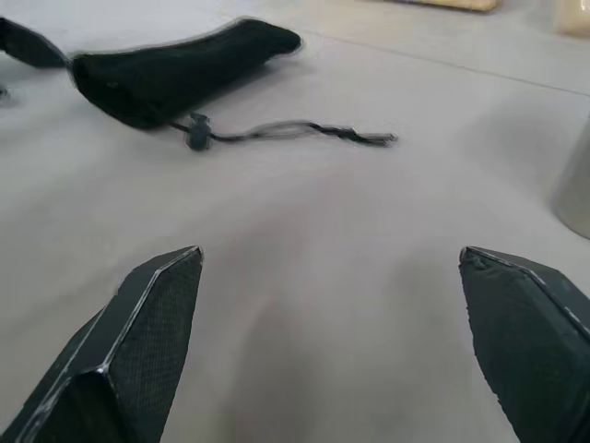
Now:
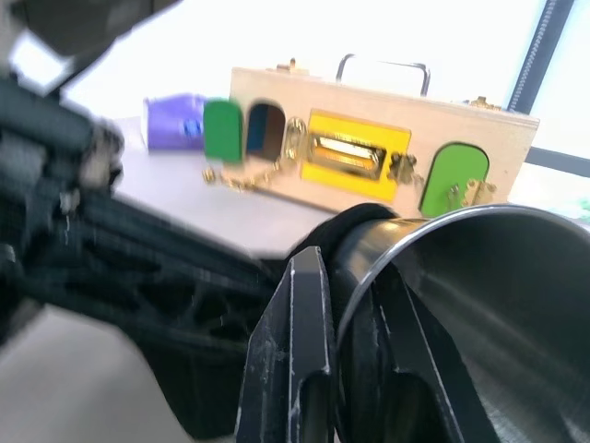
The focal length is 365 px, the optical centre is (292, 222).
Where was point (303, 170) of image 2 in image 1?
out of view
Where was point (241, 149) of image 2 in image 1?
out of view
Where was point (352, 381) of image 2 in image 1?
out of view
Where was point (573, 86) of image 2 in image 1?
out of view
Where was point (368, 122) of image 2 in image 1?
out of view
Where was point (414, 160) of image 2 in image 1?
out of view
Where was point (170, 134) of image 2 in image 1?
out of view
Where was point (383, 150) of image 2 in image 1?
out of view
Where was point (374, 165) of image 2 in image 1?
out of view
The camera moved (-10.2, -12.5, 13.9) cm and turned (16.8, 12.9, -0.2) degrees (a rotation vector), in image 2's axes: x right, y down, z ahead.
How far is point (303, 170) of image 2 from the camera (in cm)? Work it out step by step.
Same point in image 1: out of view, so can't triangulate
Depth ≈ 38.1 cm
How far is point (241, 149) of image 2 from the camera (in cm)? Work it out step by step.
Same point in image 1: out of view, so can't triangulate
Depth ≈ 39.4 cm
